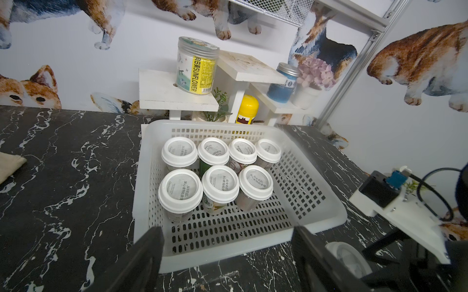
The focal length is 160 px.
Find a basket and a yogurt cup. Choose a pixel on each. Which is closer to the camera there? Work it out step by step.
Basket: pixel (208, 238), depth ≈ 29.5 cm
Yogurt cup: pixel (181, 190), depth ≈ 26.6 cm
Compare the depths: 26.6 < 29.5
Closer: yogurt cup
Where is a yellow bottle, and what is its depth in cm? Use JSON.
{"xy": [249, 104], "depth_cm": 47.3}
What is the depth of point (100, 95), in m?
0.48
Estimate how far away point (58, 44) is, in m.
0.39
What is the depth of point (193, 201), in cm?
25.2
